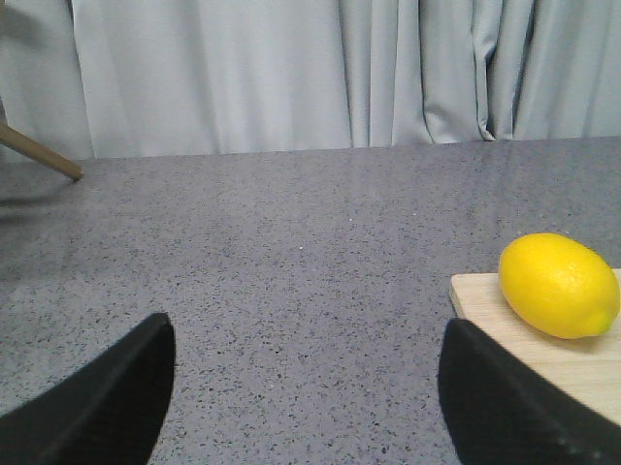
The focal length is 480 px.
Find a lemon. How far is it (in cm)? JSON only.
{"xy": [557, 283], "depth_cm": 31.6}
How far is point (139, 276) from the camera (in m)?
0.456
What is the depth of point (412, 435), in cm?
30.1
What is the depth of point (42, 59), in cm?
62.2
